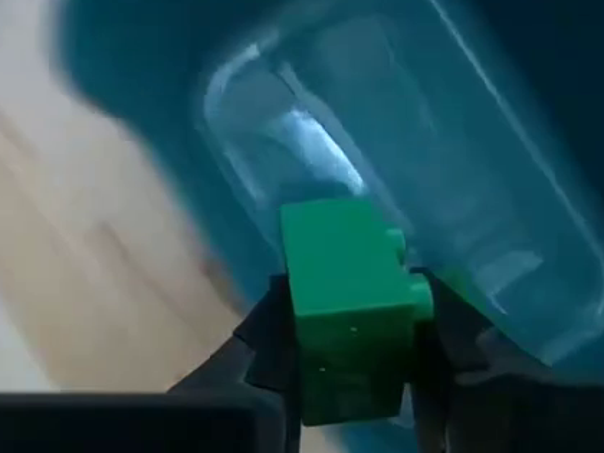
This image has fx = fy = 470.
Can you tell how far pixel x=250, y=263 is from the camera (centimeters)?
From where the picture was taken, pixel x=250, y=263 is about 16.0 cm away.
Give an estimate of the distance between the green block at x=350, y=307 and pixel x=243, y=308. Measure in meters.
Pixel x=243, y=308 lies at a distance from the green block at x=350, y=307 of about 0.121 m.
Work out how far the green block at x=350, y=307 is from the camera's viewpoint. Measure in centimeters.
In camera coordinates, the green block at x=350, y=307 has a depth of 7.8 cm.
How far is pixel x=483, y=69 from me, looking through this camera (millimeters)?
Relative to the camera, pixel x=483, y=69 sits at a depth of 185 mm.
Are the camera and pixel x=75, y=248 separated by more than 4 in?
yes
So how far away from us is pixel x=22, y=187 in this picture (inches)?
Seen from the camera, pixel x=22, y=187 lies at a depth of 7.5 in.
